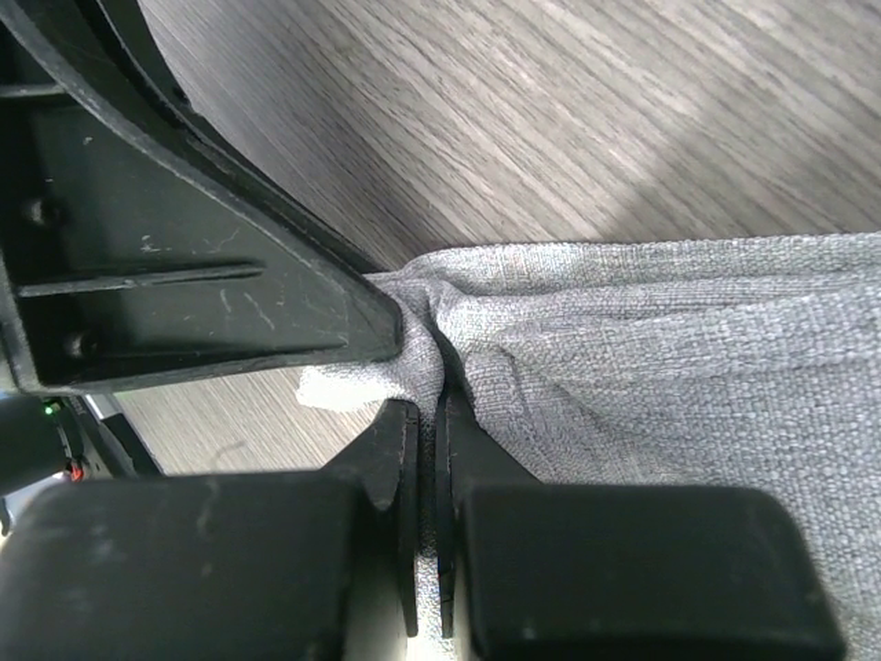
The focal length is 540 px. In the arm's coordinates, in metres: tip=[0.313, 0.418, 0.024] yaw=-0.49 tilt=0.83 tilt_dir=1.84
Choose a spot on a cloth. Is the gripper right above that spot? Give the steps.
Cloth: at (693, 361)
Spot straight below the gripper: (447, 386)
Error right in the picture ~ 0.065 m
Error up in the picture ~ 0.025 m
Picture right, in the arm's axes = (cos(yaw), sin(yaw)) = (cos(-0.49), sin(-0.49)) = (0.882, -0.471)
Picture up, in the arm's axes = (-sin(yaw), cos(yaw)) = (0.471, 0.882)
Move = error right * picture right + error up * picture up = 0.065 * (0.882, -0.471) + 0.025 * (0.471, 0.882) = (0.069, -0.009) m
Target = tip + move = (0.313, 0.418) + (0.069, -0.009) = (0.382, 0.409) m
Length of the move = sqrt(0.069**2 + (-0.009)**2) = 0.070 m
Lined up (within 0.02 m)? 0.070 >= 0.02, so no
